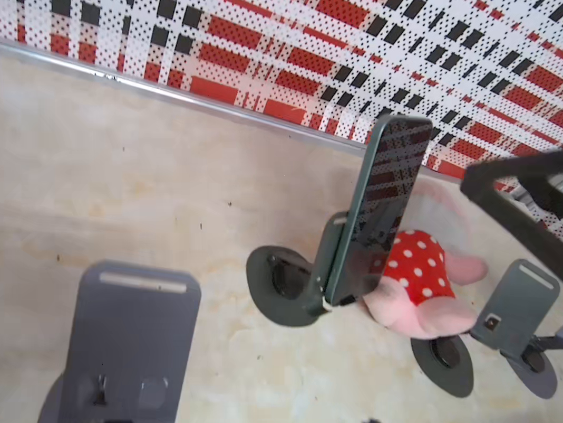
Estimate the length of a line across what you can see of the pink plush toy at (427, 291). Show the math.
Physical size ≈ 13.8 cm
Opposite edges: (408, 335), (462, 215)
Apparent size = sqrt((462 - 408)^2 + (335 - 215)^2) = 132 px
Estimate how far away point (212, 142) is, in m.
0.420
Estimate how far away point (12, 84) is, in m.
0.347
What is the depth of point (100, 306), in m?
0.167
